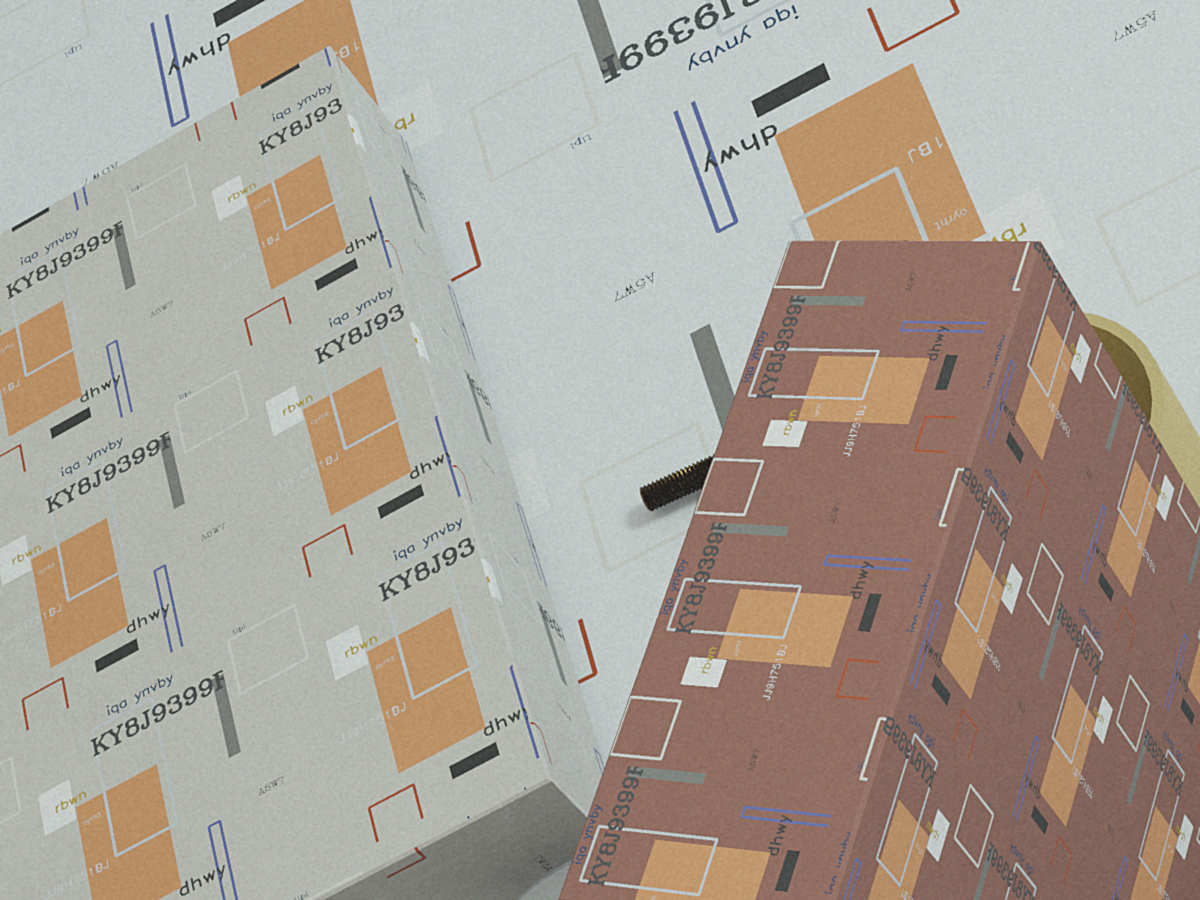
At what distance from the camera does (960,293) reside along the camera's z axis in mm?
660

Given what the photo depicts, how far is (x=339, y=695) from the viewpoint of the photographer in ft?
2.962

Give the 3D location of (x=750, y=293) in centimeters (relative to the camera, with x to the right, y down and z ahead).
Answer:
(4.4, -4.6, 98.8)

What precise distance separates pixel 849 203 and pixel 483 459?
0.432ft

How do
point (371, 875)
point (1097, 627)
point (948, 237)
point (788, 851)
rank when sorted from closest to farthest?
1. point (788, 851)
2. point (1097, 627)
3. point (371, 875)
4. point (948, 237)

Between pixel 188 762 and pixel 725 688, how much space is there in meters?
0.313

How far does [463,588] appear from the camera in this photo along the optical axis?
0.904m

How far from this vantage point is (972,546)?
0.639 metres

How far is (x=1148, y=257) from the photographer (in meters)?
0.929

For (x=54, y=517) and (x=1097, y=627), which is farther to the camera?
(x=54, y=517)

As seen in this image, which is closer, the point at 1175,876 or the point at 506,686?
the point at 1175,876

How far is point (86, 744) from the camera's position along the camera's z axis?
0.935 metres

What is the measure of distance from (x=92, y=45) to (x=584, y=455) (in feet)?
1.012

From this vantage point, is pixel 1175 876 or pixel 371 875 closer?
pixel 1175 876

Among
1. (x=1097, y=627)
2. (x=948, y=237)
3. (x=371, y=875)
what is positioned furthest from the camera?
(x=948, y=237)

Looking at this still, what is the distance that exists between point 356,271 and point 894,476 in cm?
37.4

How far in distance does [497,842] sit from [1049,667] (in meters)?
0.237

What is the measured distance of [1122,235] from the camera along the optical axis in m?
0.937

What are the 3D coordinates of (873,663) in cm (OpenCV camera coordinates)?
(5.0, 3.9, 62.1)

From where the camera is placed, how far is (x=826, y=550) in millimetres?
641

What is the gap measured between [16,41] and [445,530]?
37.9cm

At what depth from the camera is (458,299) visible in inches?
40.98

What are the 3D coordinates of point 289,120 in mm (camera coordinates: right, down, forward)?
(-95, -101, 1041)
